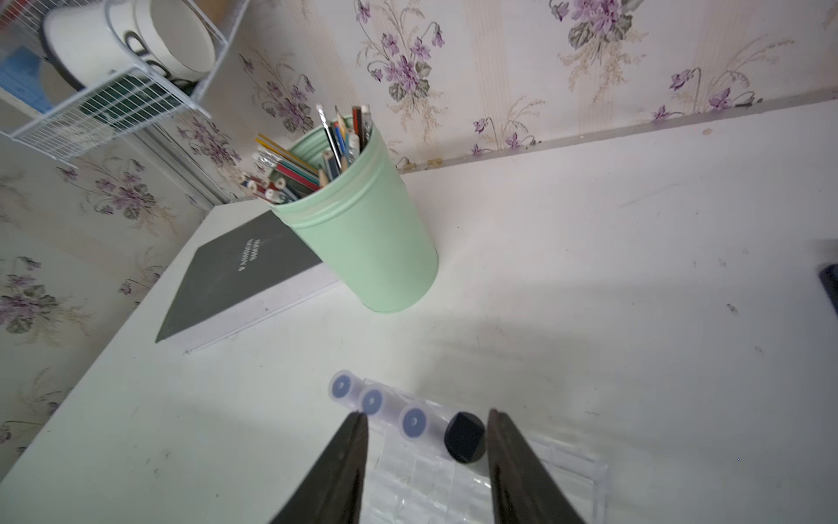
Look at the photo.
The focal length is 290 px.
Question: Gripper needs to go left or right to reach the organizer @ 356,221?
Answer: Going by the photo, left.

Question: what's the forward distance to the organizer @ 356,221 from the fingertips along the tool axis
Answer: 6.1in ahead.

